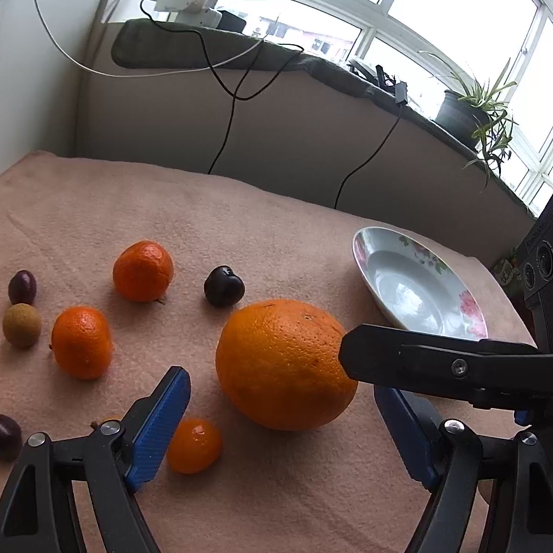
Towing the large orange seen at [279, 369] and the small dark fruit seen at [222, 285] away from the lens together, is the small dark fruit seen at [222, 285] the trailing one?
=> no
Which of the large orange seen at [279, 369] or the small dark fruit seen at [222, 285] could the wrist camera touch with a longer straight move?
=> the small dark fruit
